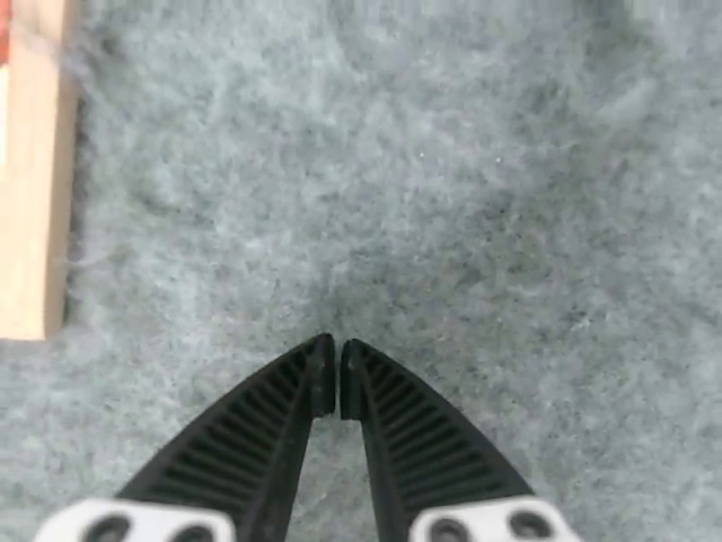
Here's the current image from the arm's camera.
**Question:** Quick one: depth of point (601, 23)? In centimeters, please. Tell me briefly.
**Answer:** 12.0 centimetres.

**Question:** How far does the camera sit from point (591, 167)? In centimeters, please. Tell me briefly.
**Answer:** Around 12.5 centimetres.

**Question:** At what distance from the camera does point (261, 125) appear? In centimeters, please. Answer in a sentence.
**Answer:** The depth is 11.8 centimetres.

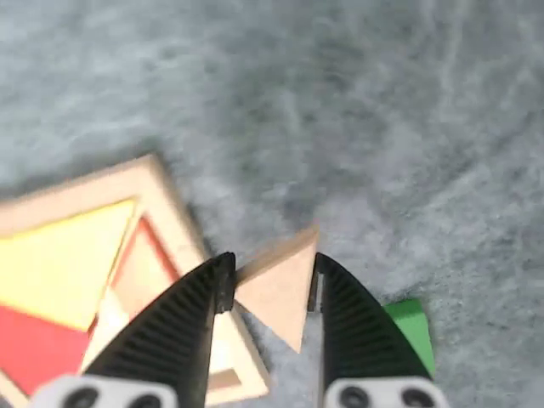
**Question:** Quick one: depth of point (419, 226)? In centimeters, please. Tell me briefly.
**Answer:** 14.7 centimetres.

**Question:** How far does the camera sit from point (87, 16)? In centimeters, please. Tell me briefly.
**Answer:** Around 11.7 centimetres.

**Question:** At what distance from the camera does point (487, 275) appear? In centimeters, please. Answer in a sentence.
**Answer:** The depth is 15.6 centimetres.

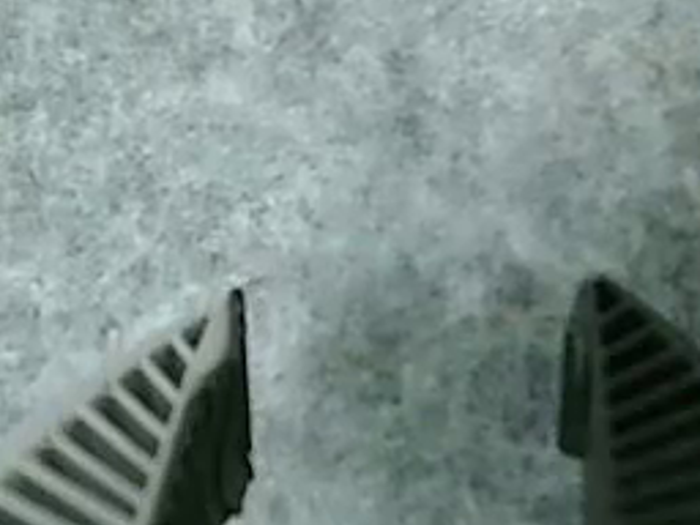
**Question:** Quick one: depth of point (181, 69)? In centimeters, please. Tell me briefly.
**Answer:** 15.6 centimetres.

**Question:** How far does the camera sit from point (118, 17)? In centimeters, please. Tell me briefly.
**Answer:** Around 15.6 centimetres.

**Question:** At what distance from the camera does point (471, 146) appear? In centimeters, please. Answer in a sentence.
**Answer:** The depth is 15.1 centimetres.

